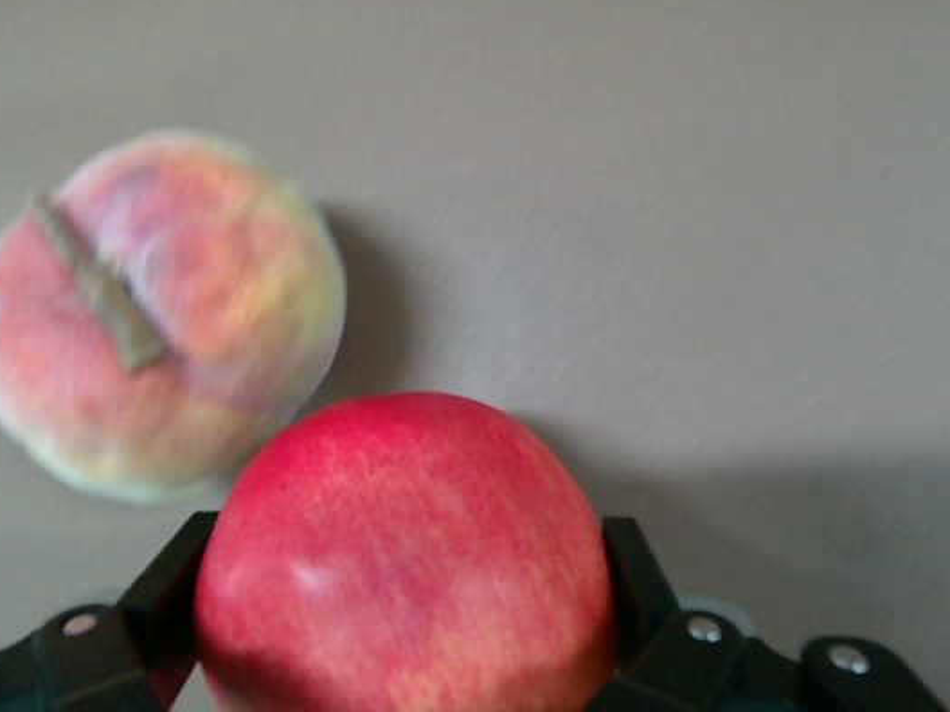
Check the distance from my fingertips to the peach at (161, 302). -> 8.0 centimetres
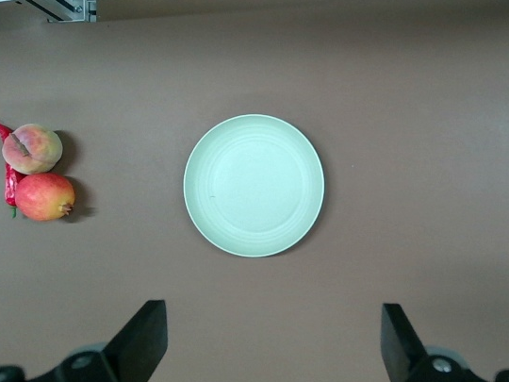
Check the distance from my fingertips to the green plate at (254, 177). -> 44.4 centimetres
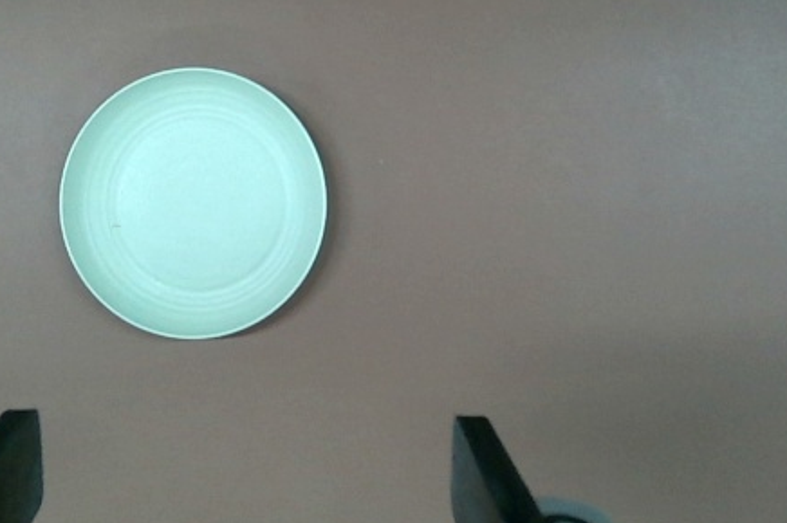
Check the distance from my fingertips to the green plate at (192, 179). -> 44.9 centimetres
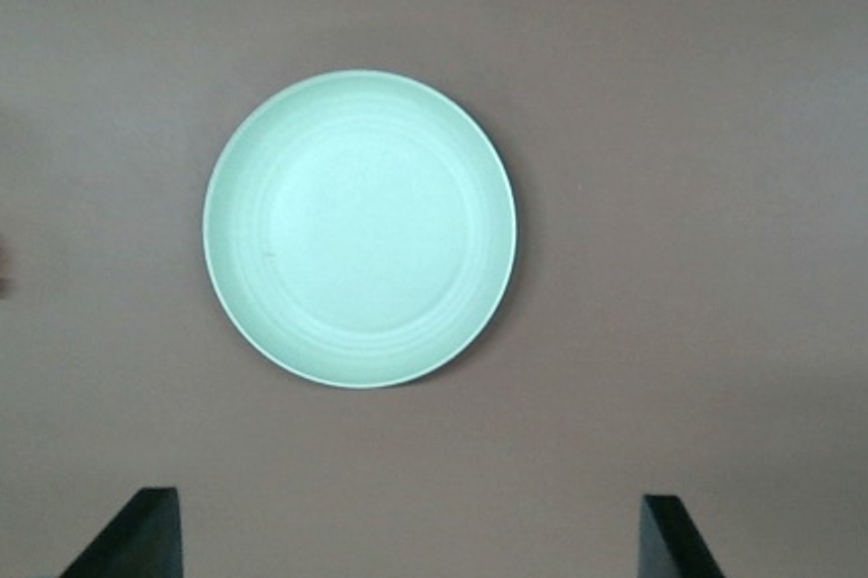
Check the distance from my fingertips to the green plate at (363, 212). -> 42.4 centimetres
